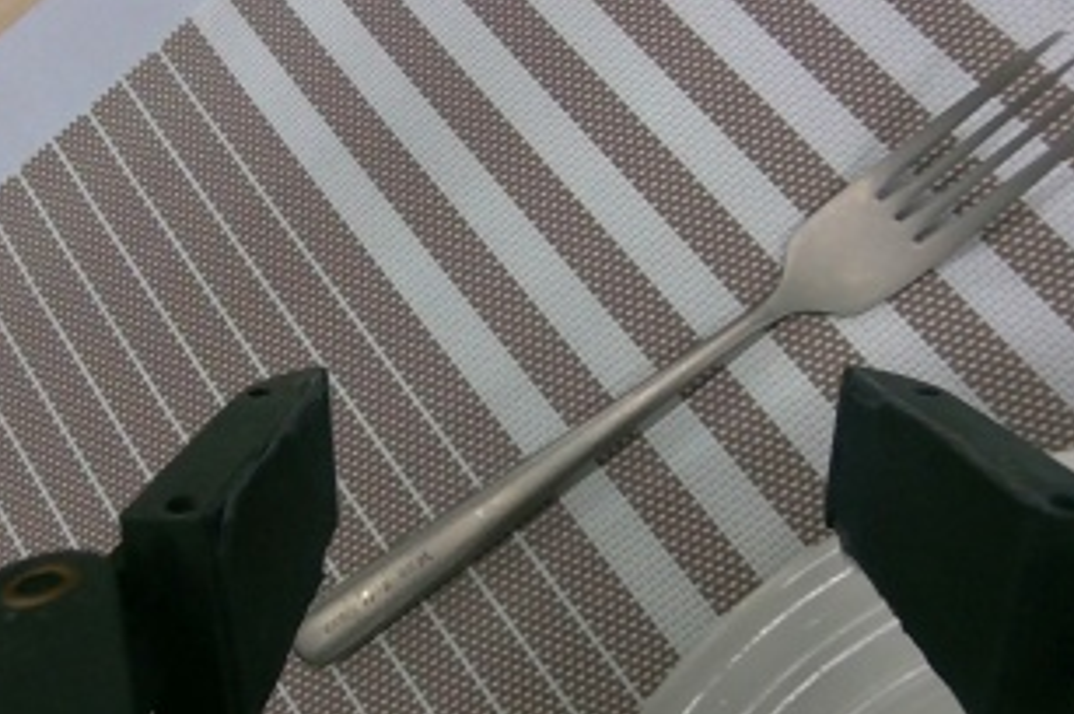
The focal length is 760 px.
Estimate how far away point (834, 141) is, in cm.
16.5
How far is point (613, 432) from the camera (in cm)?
16.0
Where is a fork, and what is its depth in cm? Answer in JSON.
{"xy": [911, 211], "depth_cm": 15.8}
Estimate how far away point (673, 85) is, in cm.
17.3
